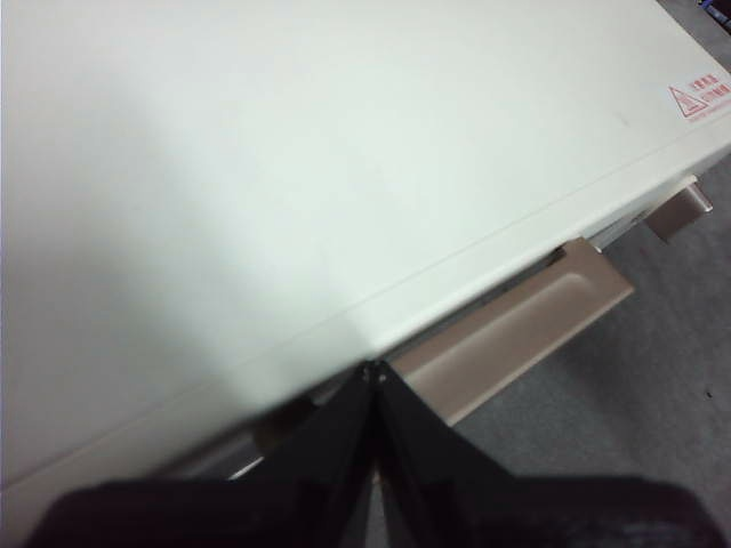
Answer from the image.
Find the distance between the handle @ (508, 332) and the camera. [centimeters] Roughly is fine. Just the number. 16
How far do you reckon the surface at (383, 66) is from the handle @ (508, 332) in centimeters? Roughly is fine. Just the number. 10
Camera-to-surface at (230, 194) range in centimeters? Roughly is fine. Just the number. 15
